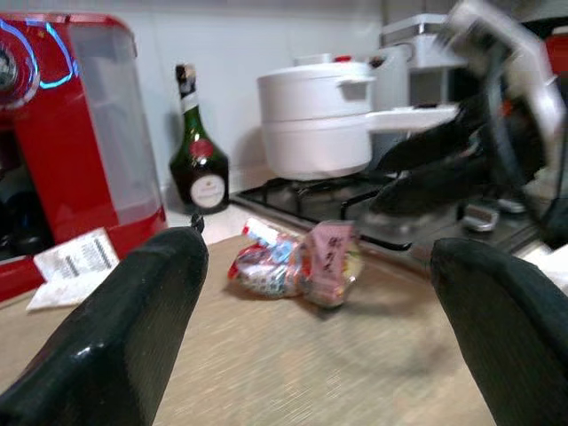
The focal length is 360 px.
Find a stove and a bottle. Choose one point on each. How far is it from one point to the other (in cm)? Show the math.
Stove: at (488, 219), depth ≈ 39.0 cm
Bottle: at (200, 164), depth ≈ 57.9 cm
Gap in the image plane ≈ 36.8 cm
Depth gap = 57.9 − 39.0 = 18.9 cm
Total distance = √(gap in the image plane² + depth gap²) = √(36.8² + 18.9²) = 41.4 cm
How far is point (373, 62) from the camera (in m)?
0.736
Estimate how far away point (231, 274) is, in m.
0.332
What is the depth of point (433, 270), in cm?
10.0
